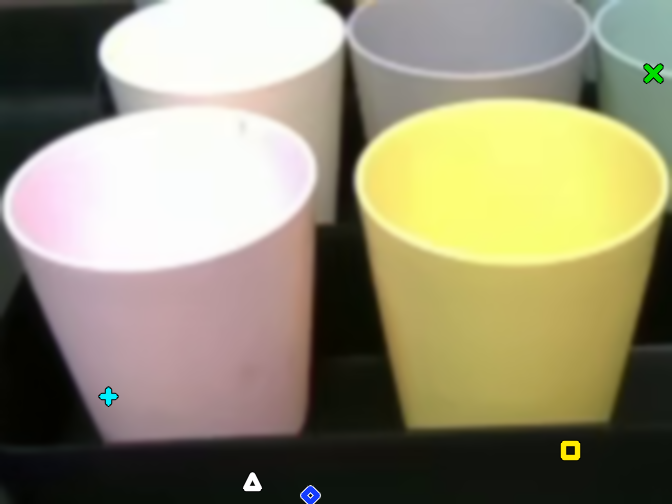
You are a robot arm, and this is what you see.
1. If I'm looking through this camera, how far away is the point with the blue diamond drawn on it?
277 millimetres.
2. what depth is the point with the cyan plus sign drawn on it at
282 millimetres.
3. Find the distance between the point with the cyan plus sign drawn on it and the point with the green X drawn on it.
189 millimetres.
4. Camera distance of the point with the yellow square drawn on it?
262 millimetres.
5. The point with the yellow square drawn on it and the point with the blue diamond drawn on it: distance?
65 millimetres.
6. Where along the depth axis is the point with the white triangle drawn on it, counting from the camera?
274 millimetres.
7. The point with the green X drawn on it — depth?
340 millimetres.
